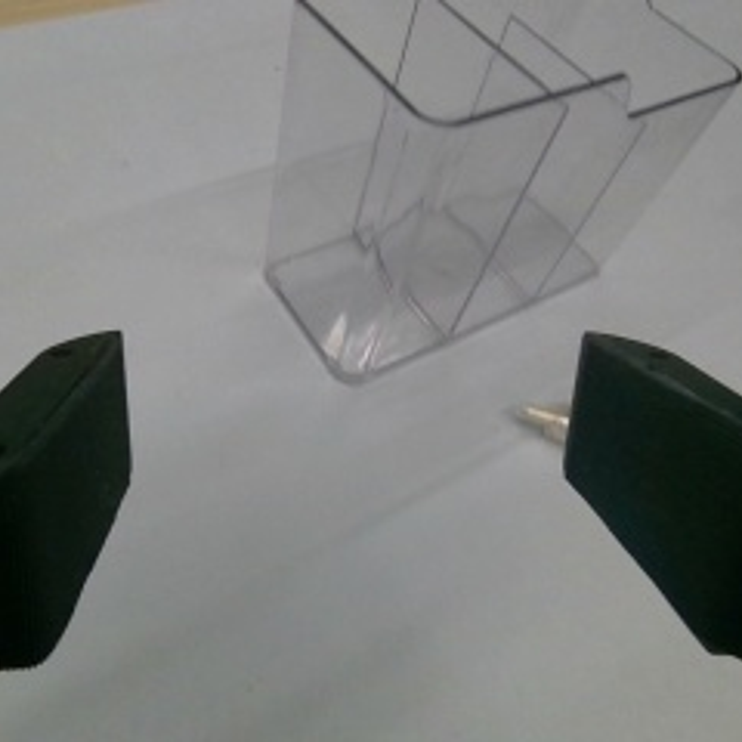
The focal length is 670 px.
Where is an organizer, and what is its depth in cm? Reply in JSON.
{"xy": [496, 119], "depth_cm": 14.5}
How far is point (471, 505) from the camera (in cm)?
20.2
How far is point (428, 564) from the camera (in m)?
0.19
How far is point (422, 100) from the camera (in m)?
0.21
